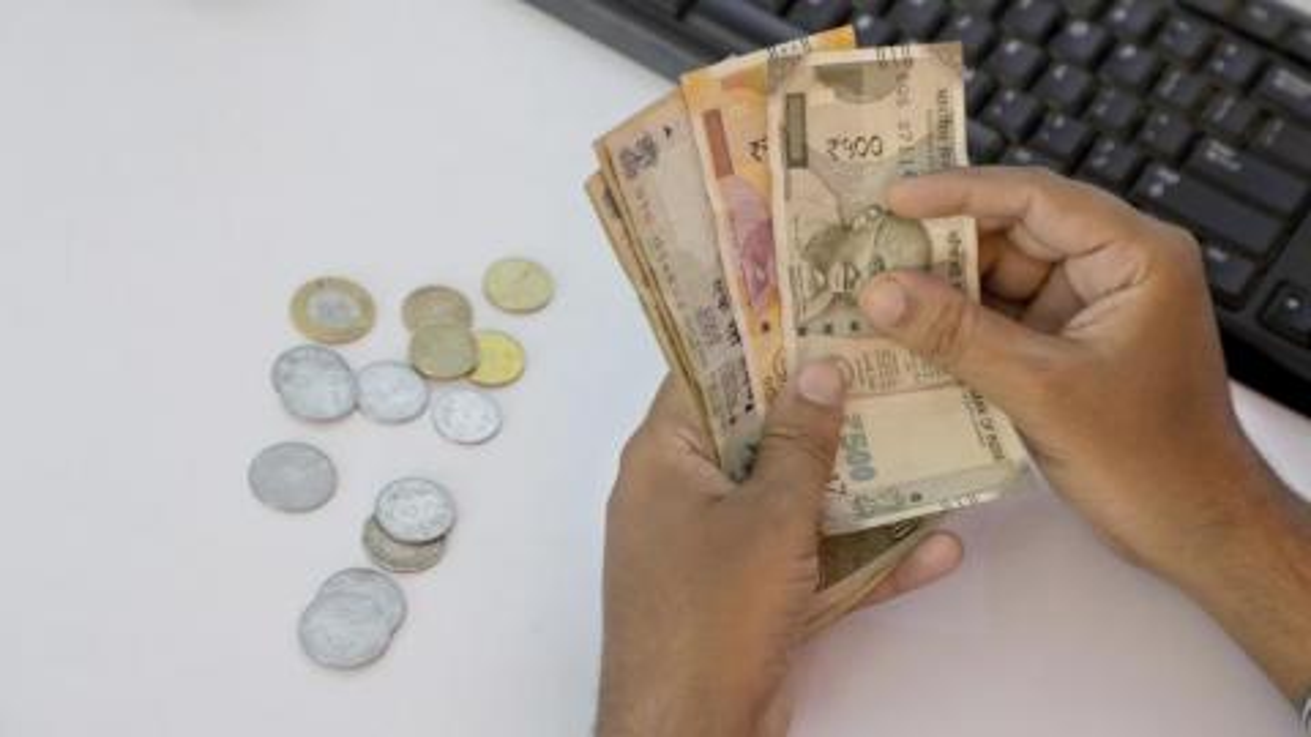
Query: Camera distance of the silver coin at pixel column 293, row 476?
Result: ~0.83 m
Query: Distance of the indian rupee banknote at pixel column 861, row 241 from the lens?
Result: ~0.83 m
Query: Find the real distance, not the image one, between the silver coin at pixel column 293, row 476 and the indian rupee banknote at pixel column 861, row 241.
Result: ~0.19 m
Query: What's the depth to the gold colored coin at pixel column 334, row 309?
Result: ~0.86 m
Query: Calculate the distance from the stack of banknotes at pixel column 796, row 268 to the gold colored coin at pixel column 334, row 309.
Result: ~0.15 m
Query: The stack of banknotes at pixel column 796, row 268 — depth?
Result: ~0.83 m
